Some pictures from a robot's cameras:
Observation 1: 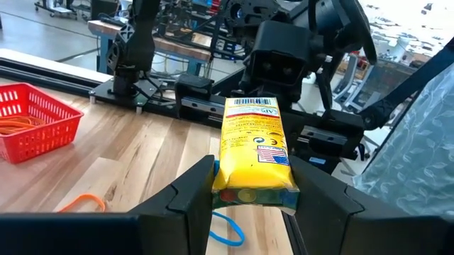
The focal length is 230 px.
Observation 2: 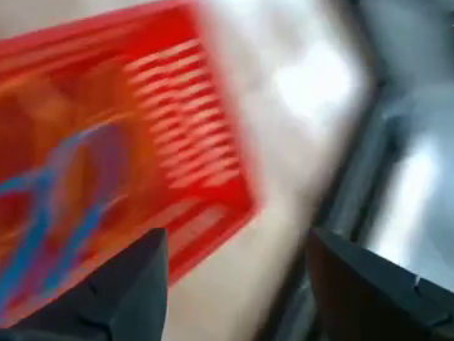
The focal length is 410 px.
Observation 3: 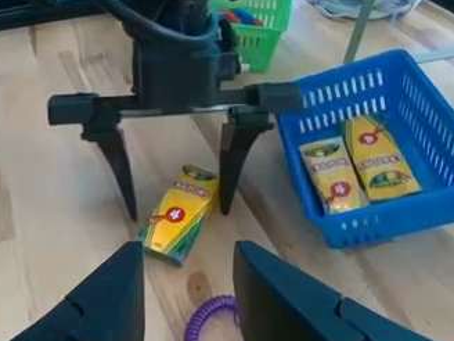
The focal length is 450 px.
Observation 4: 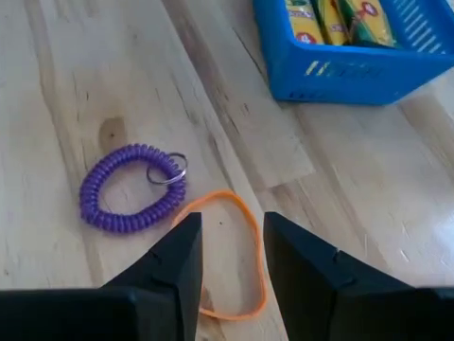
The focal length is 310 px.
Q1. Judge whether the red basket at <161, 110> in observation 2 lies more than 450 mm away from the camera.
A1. no

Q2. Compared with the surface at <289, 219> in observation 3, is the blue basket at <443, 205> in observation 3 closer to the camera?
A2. yes

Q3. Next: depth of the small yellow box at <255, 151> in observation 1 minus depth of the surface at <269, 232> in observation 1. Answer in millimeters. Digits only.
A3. -238

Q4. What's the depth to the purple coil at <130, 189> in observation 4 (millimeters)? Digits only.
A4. 164

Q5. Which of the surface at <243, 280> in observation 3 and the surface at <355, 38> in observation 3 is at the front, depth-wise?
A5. surface at <243, 280> in observation 3

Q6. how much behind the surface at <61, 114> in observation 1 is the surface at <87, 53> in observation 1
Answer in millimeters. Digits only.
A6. 2804

